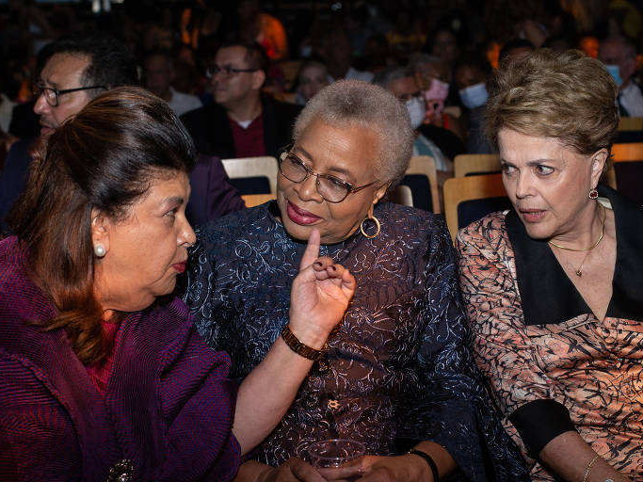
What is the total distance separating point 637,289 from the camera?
2039mm

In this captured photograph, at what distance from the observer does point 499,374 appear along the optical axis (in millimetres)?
1954

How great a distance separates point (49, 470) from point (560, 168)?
5.04 ft

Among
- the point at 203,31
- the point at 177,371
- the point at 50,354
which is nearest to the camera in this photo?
the point at 50,354

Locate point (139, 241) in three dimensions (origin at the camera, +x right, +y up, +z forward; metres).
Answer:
(-0.41, 0.00, 1.52)

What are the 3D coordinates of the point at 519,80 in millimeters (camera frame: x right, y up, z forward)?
(583, 473, 2011)

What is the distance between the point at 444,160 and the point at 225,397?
340cm

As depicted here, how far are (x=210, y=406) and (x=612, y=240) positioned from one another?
4.42 feet

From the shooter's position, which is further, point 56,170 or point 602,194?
point 602,194

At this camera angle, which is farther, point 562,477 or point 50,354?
point 562,477

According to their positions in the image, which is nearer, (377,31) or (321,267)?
(321,267)

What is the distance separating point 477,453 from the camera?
2.00 meters

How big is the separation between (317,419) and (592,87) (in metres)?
1.24

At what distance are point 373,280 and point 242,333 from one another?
0.42m

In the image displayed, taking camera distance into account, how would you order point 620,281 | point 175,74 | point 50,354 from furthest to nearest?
point 175,74 > point 620,281 > point 50,354

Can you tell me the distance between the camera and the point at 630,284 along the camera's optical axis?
2.05 metres

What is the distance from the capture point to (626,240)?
6.93ft

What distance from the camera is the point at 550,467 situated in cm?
185

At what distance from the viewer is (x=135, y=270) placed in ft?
5.07

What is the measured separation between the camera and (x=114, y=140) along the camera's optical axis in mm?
1470

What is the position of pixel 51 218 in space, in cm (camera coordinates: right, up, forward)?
(-58, 5, 146)

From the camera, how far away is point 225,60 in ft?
16.6

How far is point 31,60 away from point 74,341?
792 centimetres
